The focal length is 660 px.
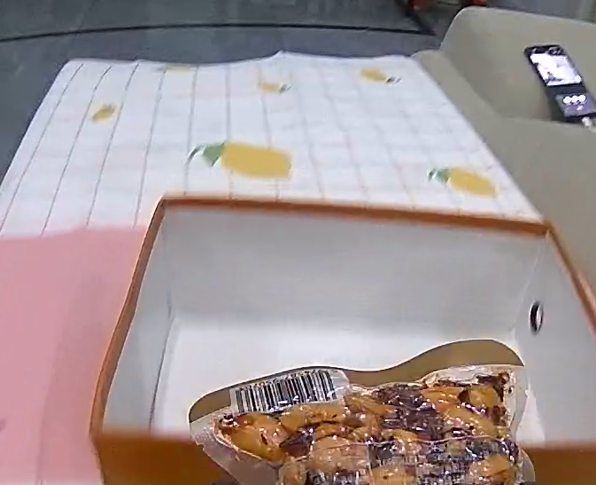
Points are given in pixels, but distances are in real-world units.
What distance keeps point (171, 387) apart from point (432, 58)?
87.0 cm

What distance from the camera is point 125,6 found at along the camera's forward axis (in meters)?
2.736

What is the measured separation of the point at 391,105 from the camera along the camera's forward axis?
0.910 meters

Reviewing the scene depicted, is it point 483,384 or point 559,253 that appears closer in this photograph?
point 483,384

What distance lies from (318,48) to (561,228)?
184.9cm

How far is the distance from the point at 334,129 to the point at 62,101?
1.255 ft

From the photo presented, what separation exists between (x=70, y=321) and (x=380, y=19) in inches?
99.16

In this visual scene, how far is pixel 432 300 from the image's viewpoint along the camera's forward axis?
0.513 metres

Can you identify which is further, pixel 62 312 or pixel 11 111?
pixel 11 111

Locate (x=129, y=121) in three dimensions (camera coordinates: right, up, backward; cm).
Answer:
(-21.6, 15.7, -82.2)

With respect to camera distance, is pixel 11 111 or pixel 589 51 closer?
pixel 589 51

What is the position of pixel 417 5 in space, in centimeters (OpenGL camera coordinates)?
(48.8, 103.9, -271.7)

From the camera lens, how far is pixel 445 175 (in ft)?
2.473

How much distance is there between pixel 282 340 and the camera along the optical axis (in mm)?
510

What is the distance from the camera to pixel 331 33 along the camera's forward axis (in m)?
2.561

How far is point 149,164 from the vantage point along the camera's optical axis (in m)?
0.733

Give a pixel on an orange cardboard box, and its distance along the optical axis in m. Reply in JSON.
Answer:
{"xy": [587, 314], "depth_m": 0.397}

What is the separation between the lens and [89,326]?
514 millimetres
